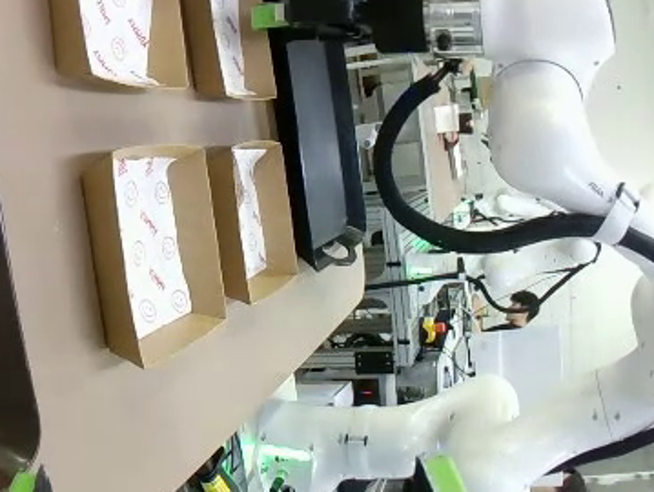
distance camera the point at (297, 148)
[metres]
around 0.783 metres
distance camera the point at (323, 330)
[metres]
around 0.860 metres
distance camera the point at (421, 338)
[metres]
around 2.926 metres
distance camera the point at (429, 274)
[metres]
around 2.978 metres
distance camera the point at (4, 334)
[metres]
around 0.303 metres
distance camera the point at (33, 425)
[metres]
around 0.309 metres
